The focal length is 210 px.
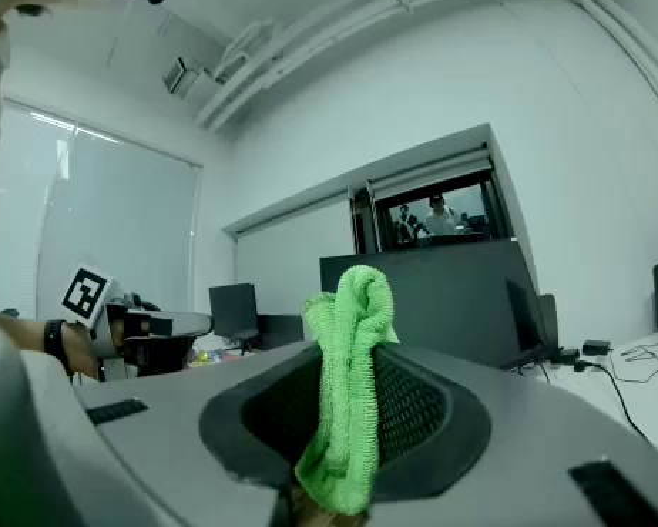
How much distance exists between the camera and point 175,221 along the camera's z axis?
161.1cm

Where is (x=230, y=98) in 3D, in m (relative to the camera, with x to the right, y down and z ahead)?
(-0.970, -1.497, 1.599)

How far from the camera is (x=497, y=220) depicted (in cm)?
90.6

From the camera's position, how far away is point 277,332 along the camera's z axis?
1.311m

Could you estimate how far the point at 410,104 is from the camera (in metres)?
0.922

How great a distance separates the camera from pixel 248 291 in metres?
1.260

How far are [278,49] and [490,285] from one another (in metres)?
1.886

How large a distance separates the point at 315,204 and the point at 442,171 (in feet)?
2.792

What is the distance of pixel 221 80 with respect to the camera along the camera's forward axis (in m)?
1.496

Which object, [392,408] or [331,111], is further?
[331,111]

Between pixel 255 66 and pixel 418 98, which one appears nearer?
pixel 418 98

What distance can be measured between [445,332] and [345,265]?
29.6cm

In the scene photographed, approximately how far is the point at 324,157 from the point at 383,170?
394 mm

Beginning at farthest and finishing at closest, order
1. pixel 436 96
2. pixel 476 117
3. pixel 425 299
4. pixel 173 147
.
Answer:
pixel 173 147
pixel 436 96
pixel 476 117
pixel 425 299

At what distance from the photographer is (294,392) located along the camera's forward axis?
0.083 metres

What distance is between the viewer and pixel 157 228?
1.479m

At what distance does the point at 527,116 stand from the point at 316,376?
3.994 feet

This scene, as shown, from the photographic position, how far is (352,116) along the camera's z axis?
1.146 metres

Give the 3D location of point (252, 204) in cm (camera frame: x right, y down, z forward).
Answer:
(-61.4, -45.9, 164.2)

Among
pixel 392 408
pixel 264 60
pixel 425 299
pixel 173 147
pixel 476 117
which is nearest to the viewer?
pixel 392 408

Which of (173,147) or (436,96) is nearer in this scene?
(436,96)

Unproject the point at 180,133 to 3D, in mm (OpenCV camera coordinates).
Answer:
(-1423, -1157, 1596)

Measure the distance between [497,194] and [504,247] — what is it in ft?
1.847
